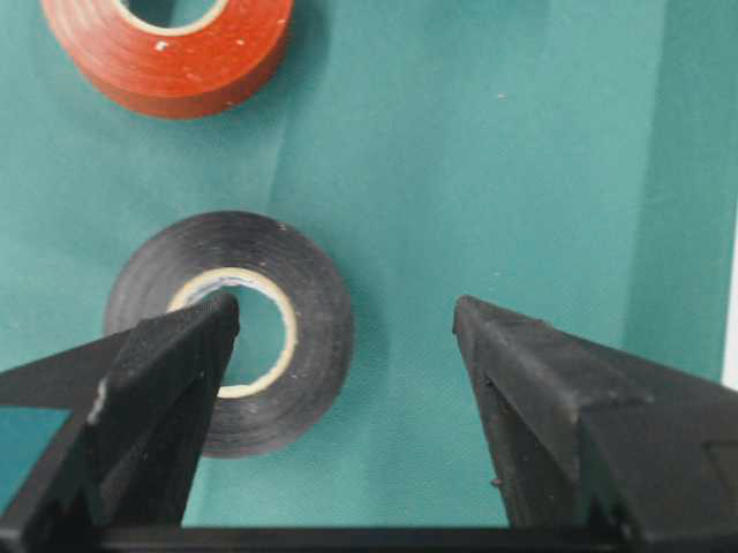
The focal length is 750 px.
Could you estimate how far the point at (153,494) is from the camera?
The depth is 118 millimeters.
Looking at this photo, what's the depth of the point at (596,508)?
89 millimeters from the camera.
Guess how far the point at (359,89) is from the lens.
That's 245 millimeters.
